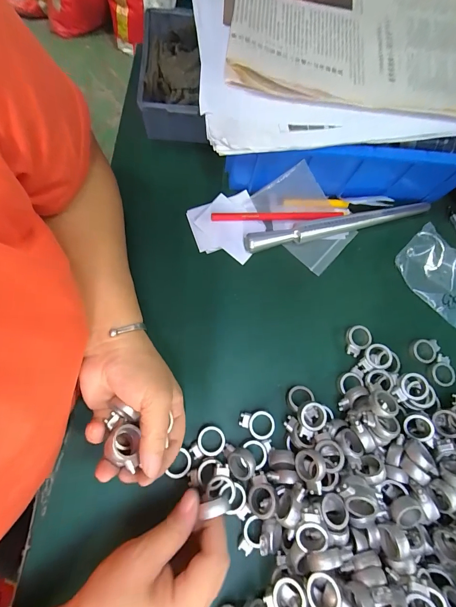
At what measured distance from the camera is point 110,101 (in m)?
1.412

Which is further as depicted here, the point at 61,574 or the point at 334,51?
the point at 334,51

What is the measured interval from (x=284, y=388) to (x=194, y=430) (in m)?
0.100

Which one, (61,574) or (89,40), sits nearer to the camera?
(61,574)

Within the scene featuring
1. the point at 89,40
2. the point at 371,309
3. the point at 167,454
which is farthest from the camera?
the point at 89,40

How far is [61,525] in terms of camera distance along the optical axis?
0.844 feet

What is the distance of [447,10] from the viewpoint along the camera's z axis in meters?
0.311

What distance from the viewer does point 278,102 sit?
287mm

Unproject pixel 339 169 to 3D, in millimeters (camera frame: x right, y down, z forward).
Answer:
(118, -143, 316)

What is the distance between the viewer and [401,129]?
28.1 cm

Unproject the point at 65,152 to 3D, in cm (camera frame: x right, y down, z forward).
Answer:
(-11.0, -10.2, 20.1)

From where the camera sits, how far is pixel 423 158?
0.977 feet

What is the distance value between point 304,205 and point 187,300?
0.181 m

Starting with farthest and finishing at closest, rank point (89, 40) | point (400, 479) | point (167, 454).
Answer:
point (89, 40), point (400, 479), point (167, 454)

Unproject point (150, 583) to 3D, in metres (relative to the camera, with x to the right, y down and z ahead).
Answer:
(-0.051, 0.185, 0.195)

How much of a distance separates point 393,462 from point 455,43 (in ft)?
1.372

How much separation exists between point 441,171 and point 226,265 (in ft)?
0.825

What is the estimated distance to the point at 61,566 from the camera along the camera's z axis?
25.1 centimetres

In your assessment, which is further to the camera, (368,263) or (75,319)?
(368,263)

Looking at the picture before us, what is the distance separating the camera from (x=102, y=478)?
0.703 ft

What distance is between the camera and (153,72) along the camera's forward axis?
0.341 metres

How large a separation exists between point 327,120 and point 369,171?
7.6cm

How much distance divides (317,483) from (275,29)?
419 mm
